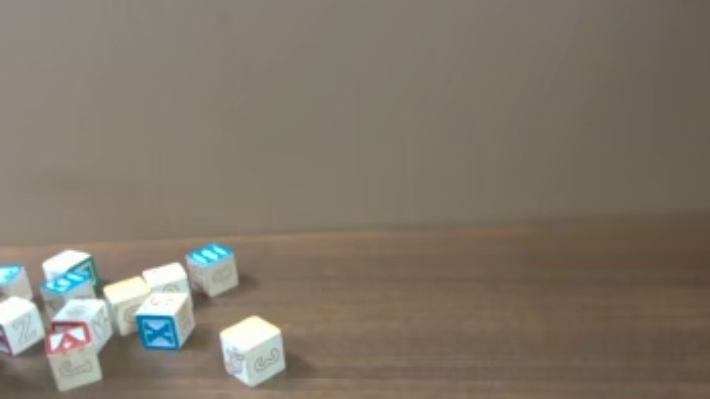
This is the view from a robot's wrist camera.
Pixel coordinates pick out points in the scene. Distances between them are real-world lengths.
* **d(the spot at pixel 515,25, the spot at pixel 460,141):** 106 millimeters.
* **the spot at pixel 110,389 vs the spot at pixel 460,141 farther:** The spot at pixel 460,141.
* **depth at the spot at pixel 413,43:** 568 millimeters.
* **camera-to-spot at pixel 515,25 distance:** 560 millimeters.
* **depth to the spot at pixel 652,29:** 557 millimeters.
